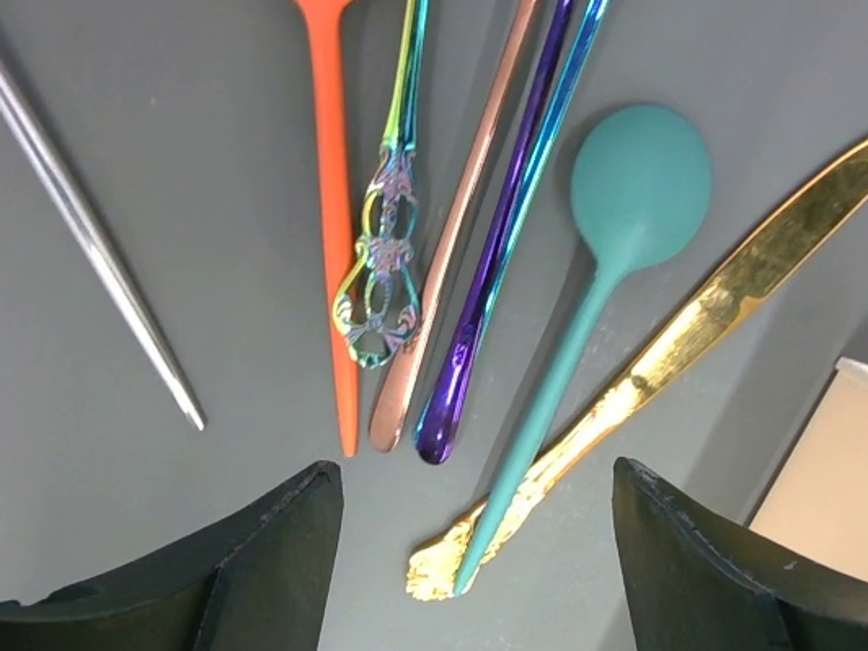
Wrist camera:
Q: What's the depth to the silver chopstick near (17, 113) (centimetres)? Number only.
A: 16.8
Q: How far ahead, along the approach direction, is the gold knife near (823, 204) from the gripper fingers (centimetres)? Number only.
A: 8.6
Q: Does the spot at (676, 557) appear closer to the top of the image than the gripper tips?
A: no
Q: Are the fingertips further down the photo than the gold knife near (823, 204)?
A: yes
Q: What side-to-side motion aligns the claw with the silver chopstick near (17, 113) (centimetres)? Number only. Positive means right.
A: -12.3
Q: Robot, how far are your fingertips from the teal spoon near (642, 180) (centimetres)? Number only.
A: 9.6
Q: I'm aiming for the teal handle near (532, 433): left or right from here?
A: right
